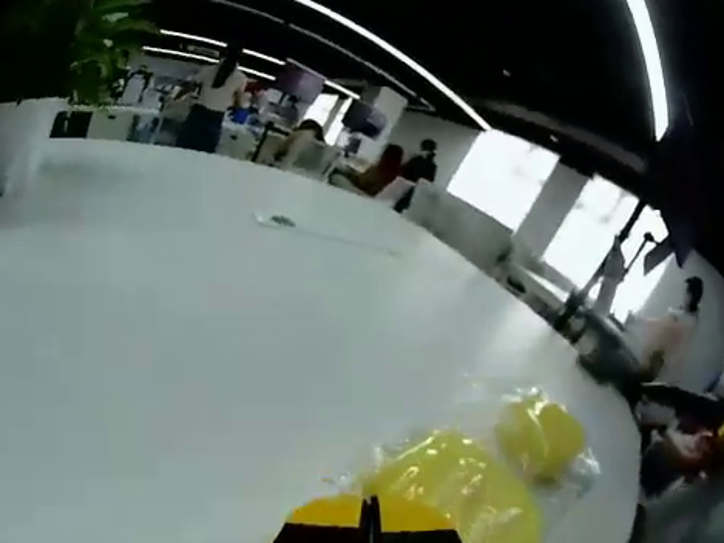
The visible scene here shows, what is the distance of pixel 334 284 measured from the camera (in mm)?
360

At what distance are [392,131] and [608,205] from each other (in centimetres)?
450.9

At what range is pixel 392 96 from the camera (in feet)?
19.03

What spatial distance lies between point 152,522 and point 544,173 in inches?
218.59

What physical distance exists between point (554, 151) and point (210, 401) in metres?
5.62

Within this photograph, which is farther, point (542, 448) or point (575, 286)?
point (575, 286)

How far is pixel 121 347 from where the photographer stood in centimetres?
15.0

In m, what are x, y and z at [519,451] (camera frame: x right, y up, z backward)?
(0.120, -0.130, -0.198)

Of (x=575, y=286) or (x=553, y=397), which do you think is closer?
(x=553, y=397)

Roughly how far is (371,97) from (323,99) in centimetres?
114.0

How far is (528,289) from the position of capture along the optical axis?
6.966 feet

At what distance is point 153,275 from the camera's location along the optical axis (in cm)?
22.7

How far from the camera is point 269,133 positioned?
10.120 feet

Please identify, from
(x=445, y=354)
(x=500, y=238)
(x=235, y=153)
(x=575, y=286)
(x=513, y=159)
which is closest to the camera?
(x=445, y=354)

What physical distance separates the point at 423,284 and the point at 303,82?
10.434 feet

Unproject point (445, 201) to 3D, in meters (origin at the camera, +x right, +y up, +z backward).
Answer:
(0.315, 0.279, -1.220)

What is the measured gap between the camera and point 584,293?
35.61 inches

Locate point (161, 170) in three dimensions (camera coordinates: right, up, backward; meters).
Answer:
(-0.371, 0.210, -0.513)

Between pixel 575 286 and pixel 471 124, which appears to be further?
pixel 471 124

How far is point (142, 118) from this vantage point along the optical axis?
2.19 metres

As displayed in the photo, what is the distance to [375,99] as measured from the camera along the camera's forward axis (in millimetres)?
5726

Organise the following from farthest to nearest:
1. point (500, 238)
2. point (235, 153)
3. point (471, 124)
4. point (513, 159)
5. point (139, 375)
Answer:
point (471, 124)
point (513, 159)
point (235, 153)
point (500, 238)
point (139, 375)

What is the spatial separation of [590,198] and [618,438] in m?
4.84
